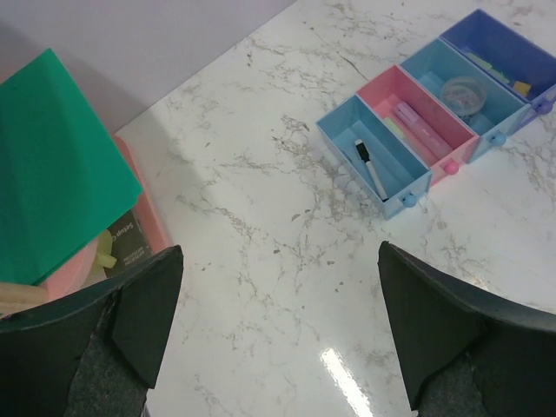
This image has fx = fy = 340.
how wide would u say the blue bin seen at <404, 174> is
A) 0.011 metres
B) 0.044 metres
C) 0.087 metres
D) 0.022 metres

C) 0.087 metres

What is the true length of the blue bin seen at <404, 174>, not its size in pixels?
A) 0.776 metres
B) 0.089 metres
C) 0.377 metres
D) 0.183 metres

D) 0.183 metres

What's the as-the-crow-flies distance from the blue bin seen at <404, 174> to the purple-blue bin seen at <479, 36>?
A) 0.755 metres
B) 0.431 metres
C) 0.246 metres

C) 0.246 metres

